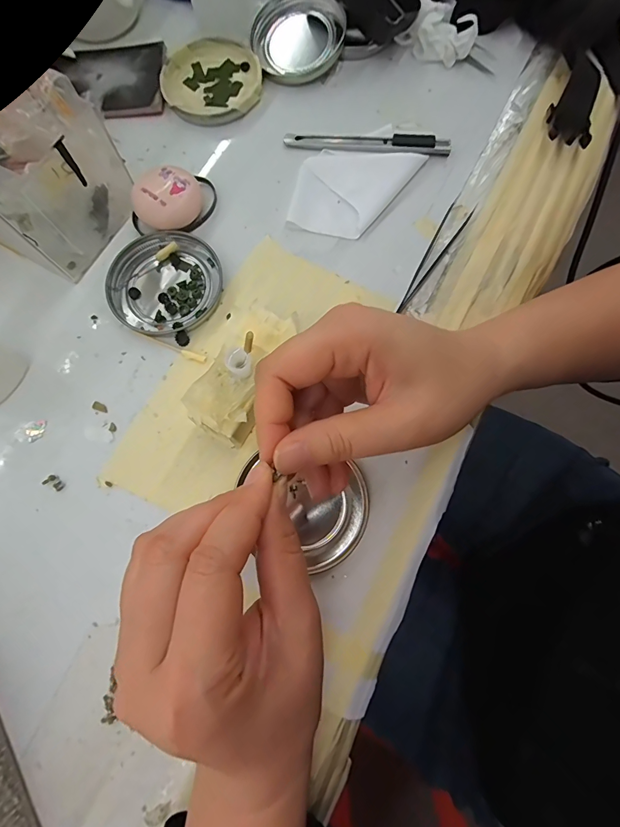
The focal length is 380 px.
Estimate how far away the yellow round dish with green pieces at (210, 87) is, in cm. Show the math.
Edges: (159, 82), (262, 82)
Real size ≈ 8.4 cm
Size in pixels = 262 - 159 = 103 px
Distance from the camera = focal length · real size / size in pixels = 380 · 8.4 / 103 = 31.0 cm
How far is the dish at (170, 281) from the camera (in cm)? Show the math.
Edges: (105, 288), (223, 288)
Real size ≈ 8.4 cm
Size in pixels = 223 - 105 = 118 px
Distance from the camera = focal length · real size / size in pixels = 380 · 8.4 / 118 = 27.1 cm
